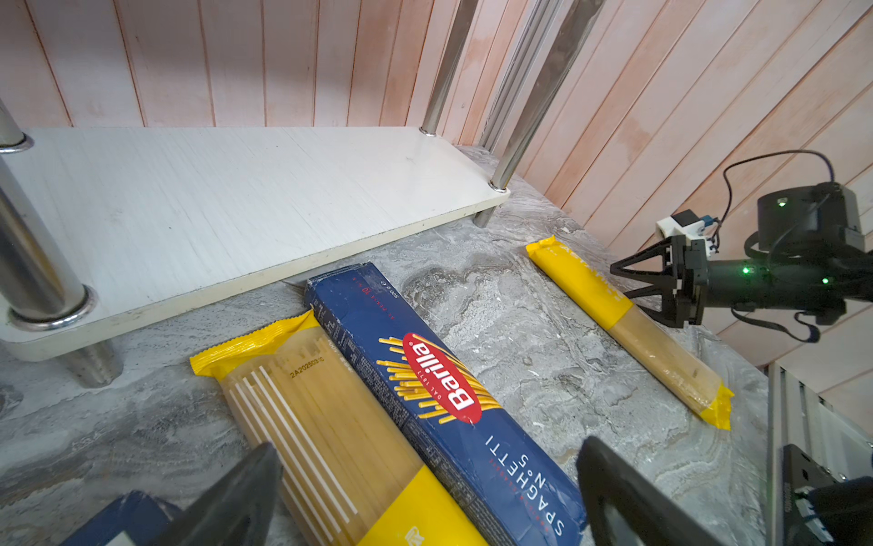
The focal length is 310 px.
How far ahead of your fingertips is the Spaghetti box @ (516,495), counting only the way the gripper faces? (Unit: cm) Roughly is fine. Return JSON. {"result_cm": 6}
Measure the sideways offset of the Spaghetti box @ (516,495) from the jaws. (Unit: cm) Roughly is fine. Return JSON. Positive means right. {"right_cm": 6}
